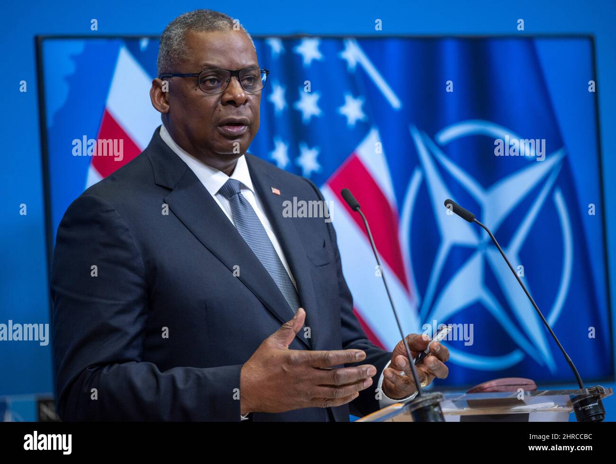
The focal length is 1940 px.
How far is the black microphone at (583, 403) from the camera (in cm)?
290.3
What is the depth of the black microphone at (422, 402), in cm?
276.8
